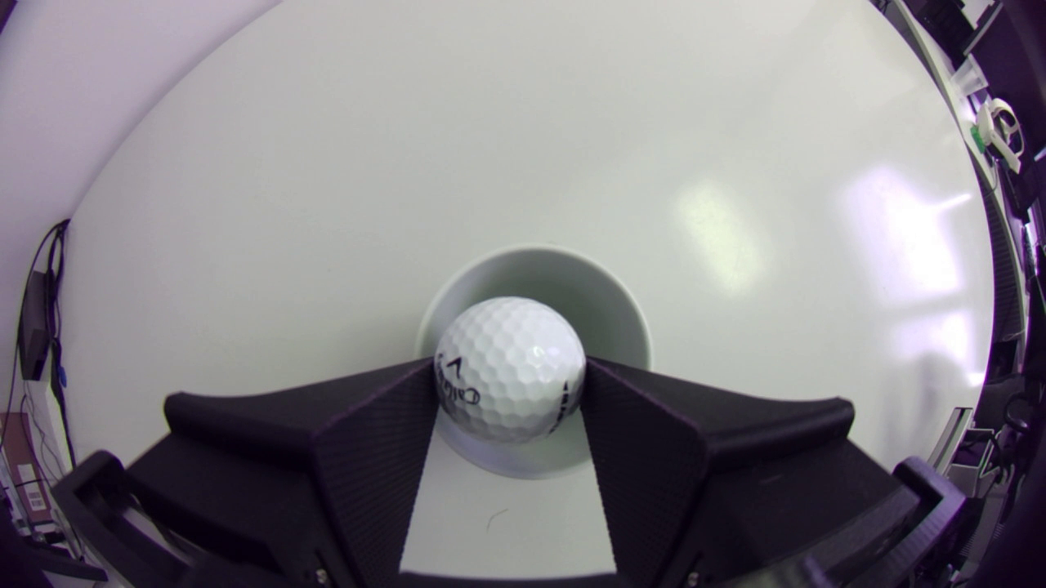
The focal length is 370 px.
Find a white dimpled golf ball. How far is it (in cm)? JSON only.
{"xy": [509, 370], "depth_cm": 10.7}
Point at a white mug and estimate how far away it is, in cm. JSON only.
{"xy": [605, 297], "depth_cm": 15.5}
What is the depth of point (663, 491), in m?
0.064
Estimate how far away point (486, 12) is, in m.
0.269
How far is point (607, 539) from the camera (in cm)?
18.9
